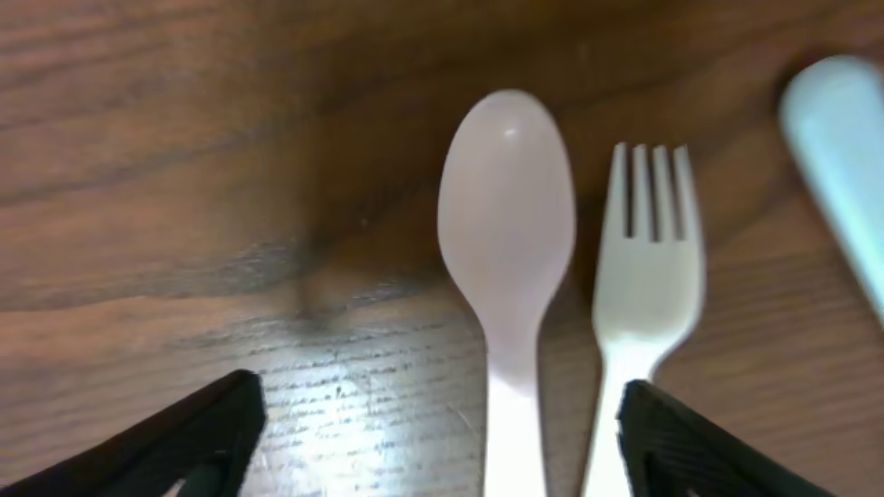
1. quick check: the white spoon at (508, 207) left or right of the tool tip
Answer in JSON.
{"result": "right"}
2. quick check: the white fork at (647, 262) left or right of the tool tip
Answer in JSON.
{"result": "right"}
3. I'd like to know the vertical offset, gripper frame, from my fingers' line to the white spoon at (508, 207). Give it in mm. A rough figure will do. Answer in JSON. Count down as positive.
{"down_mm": -33}
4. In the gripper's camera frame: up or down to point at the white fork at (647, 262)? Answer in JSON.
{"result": "up"}
